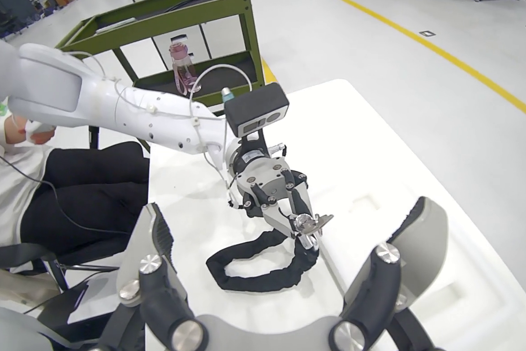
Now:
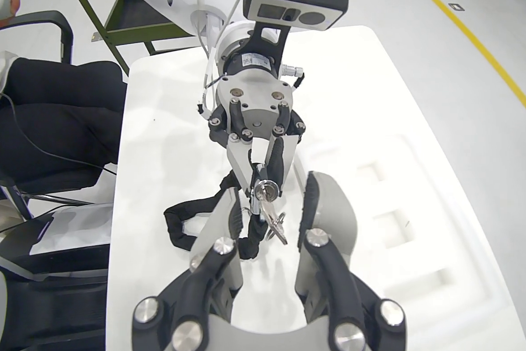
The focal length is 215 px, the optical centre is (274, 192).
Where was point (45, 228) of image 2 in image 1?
[80, 296]
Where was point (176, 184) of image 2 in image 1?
[198, 240]
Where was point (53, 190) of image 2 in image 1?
[89, 259]
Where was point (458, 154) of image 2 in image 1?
[461, 165]
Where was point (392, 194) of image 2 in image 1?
[390, 220]
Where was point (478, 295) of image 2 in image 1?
[493, 303]
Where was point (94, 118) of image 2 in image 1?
[123, 191]
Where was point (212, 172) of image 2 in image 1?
[227, 225]
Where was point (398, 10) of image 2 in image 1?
[374, 49]
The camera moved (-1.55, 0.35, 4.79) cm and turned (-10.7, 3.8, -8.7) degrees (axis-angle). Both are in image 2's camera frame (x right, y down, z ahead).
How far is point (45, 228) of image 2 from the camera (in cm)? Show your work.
Same point in image 1: (80, 296)
Lens distortion: too large to triangulate
Estimated depth ≈ 57.8 cm
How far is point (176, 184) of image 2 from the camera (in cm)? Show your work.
Same point in image 1: (198, 240)
Lens distortion: small
Corrected for the turn = (198, 240) rotated by (10.7, -3.8, 8.7) degrees = (180, 187)
Disparity in x = 180 - 176 = 4 px, too small to triangulate
Estimated depth ≈ 37.6 cm
